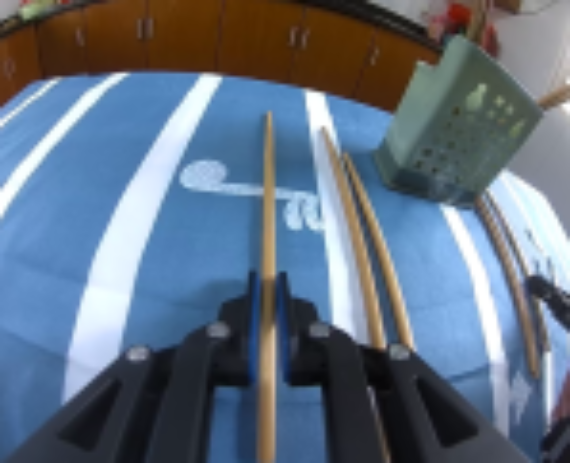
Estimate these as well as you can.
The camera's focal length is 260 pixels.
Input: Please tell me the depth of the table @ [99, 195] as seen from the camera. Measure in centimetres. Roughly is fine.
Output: Approx. 13 cm
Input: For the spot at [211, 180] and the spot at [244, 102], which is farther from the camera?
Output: The spot at [244, 102]
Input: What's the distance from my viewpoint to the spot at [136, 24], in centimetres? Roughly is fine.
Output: Approx. 76 cm
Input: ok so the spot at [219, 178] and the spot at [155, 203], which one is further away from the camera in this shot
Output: The spot at [219, 178]
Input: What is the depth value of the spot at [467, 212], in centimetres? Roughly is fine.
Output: Approx. 23 cm
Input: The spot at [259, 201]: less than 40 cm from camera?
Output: Yep
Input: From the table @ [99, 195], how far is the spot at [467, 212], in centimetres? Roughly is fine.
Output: Approx. 33 cm
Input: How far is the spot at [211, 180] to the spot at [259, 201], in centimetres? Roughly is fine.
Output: Approx. 4 cm
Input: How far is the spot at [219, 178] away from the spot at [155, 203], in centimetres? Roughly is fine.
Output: Approx. 5 cm
